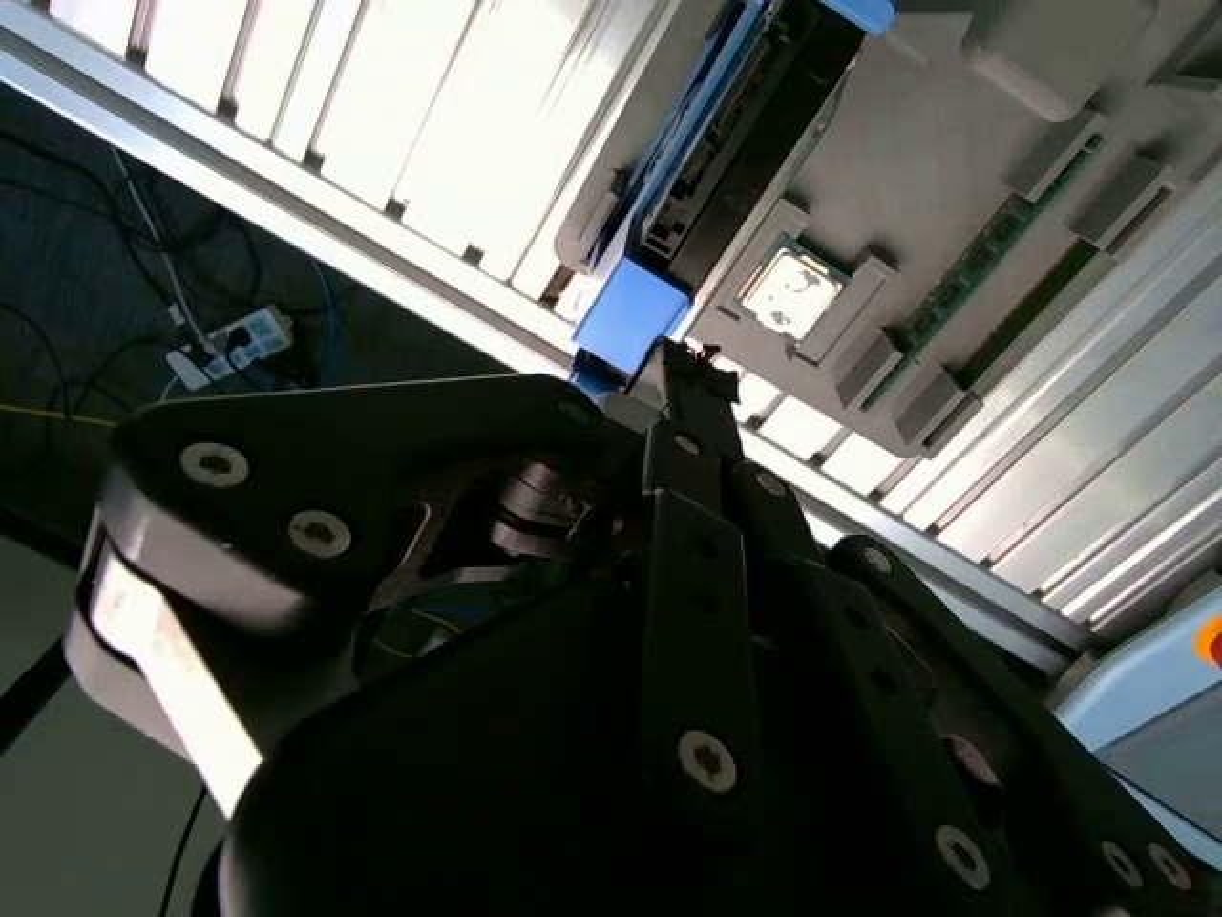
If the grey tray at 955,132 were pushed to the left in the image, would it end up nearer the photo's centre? yes
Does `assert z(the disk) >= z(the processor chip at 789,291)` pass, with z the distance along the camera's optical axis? no
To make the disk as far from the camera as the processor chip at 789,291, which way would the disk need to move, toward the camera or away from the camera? away from the camera
